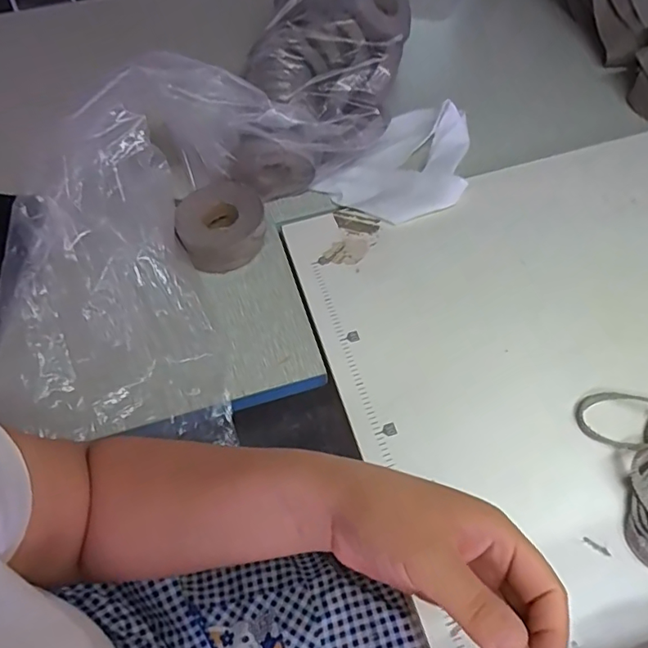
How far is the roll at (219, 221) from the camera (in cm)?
55.7
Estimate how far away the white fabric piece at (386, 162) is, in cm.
60.8
